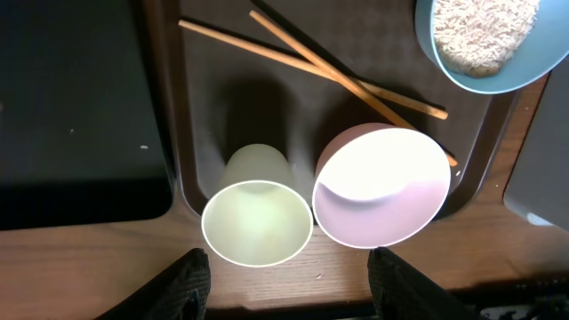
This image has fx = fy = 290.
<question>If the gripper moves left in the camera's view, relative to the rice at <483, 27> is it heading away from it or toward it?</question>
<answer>away from it</answer>
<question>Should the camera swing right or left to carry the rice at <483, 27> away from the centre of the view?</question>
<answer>left</answer>
